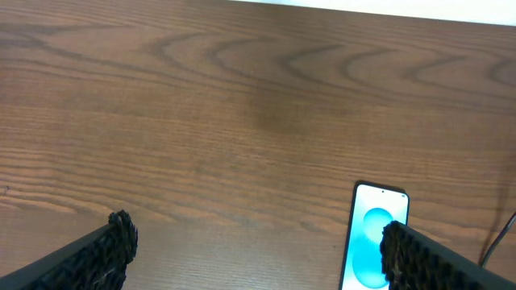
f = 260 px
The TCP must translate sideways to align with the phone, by 165 mm right.
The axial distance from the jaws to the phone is 214 mm.
